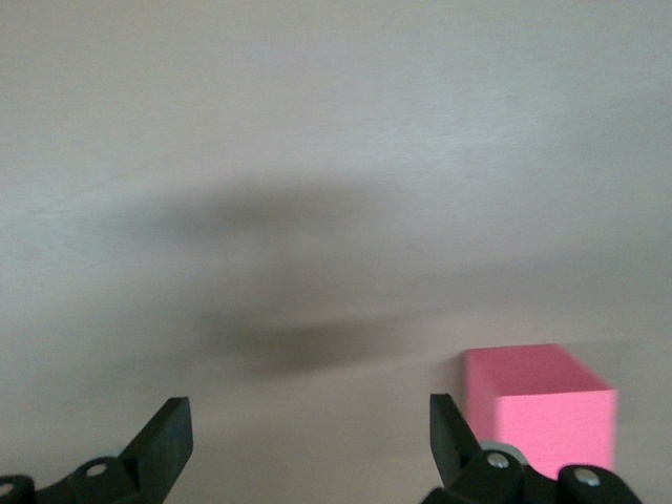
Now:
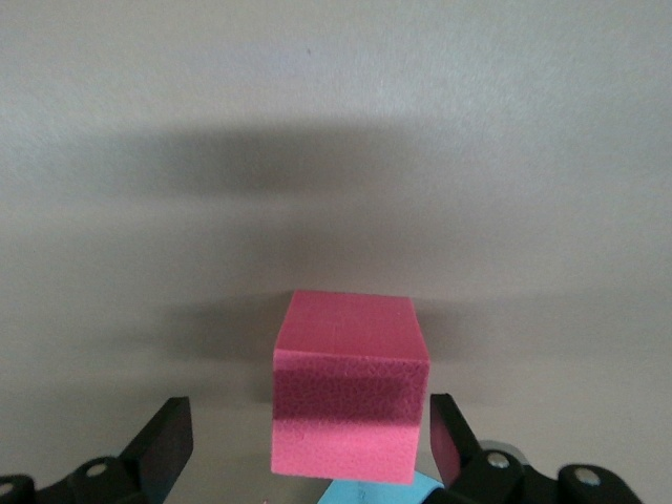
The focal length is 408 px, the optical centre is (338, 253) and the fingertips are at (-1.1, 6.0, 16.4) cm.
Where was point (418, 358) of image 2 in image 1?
[607, 389]
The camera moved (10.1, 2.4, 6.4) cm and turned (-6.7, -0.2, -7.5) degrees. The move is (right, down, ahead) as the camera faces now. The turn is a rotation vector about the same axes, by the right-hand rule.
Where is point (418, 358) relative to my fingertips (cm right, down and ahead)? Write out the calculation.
Match in image 1: (607, 389)
Lens distortion: small
Corrected for the turn = (607, 389) rotated by (6.7, 0.2, 7.5) degrees = (583, 371)
Shift in x = 583 − 418 = 165 px
Pixels from centre = 583 − 338 = 245 px
Depth = (focal length × move right − pixels from centre × move ahead) ÷ shift = (408 × 10.1 − 245 × 6.4) ÷ 165 = (4120.8 − 1568) ÷ 165 = 2552.8 ÷ 165 = 15.5 cm
Right of the camera = (x − centre x) × depth ÷ focal length = (418 − 338) × 15.5 ÷ 408 = 3.0 cm
Down from the camera = (y − centre y) × depth ÷ focal length = (358 − 253) × 15.5 ÷ 408 = 4.0 cm
From the fingertips = (right, down, depth) − fingertips = (3.0, 4.0, 15.5) − (-1.1, 6.0, 16.4) = (4.1, -2.0, -0.9) cm
Is that point where the fingertips would close? no
